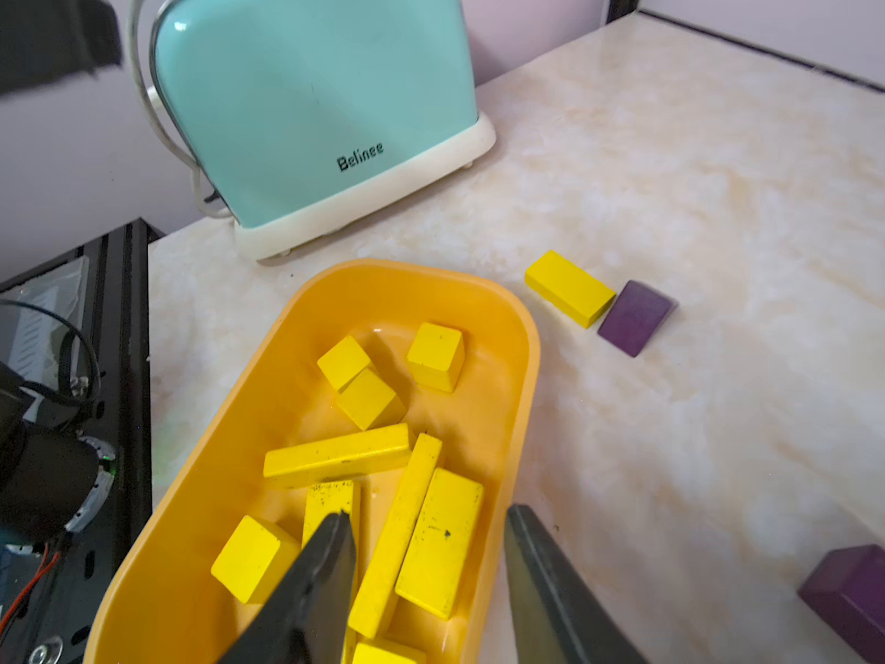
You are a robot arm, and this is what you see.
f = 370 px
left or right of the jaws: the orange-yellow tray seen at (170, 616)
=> left
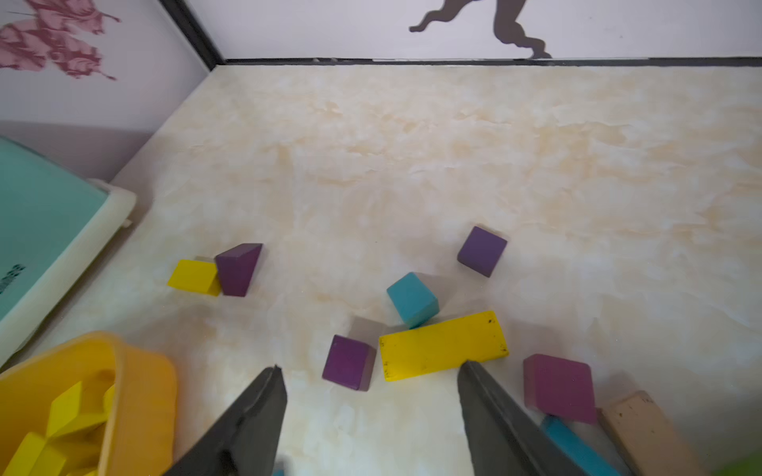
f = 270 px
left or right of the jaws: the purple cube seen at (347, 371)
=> left
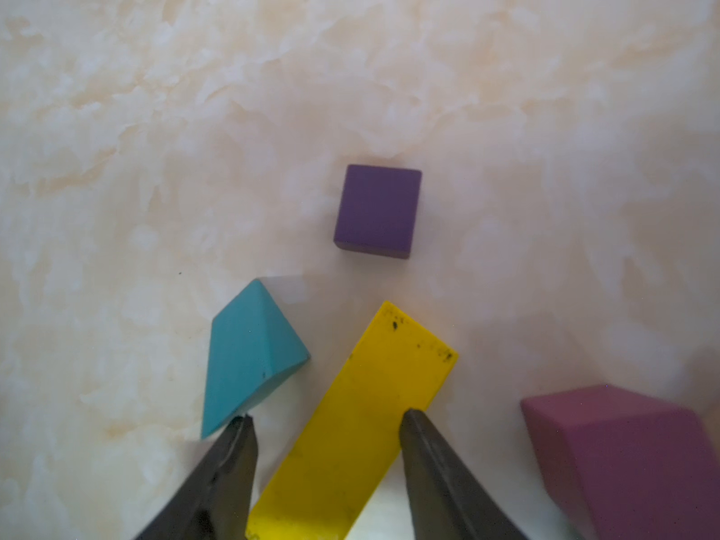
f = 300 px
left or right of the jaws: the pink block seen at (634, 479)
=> right
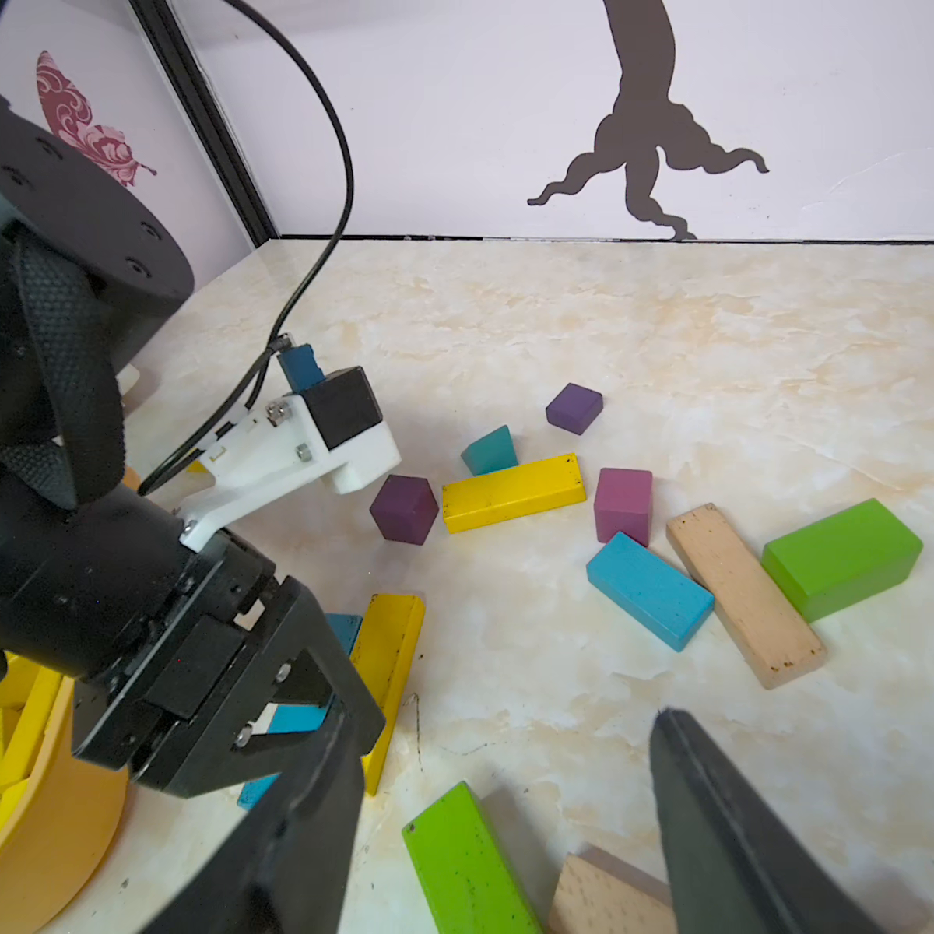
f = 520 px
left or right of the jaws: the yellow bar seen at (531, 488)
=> right
